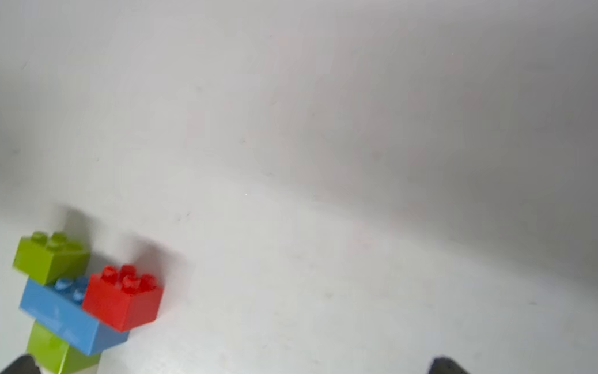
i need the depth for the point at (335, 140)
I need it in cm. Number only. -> 21.1
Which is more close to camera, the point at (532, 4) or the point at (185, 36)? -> point at (532, 4)
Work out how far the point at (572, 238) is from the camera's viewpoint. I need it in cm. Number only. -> 18.7
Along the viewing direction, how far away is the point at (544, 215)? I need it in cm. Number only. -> 18.9
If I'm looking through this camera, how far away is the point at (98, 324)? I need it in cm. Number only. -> 19.8
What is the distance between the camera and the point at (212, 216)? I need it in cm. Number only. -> 22.2
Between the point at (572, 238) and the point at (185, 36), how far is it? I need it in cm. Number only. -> 21.9
